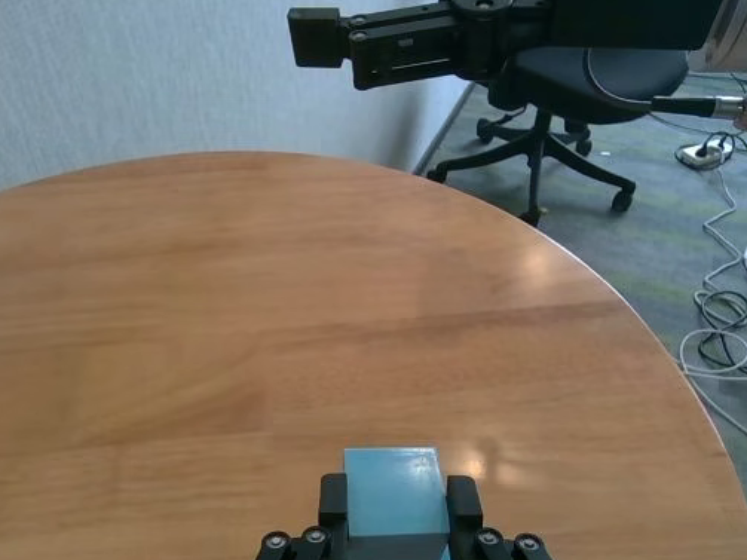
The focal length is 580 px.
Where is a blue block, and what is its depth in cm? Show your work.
Position in the image: (395, 489)
Opposite edges: (349, 513), (444, 510)
Span in pixels = sqrt((444 - 349)^2 + (513 - 510)^2) = 95 px
True span ≈ 2.8 cm
Distance = focal length * true span / span in pixels = 580 * 2.8 / 95 = 17.1 cm
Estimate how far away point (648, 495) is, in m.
0.28
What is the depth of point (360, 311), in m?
0.37
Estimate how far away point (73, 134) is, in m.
0.58
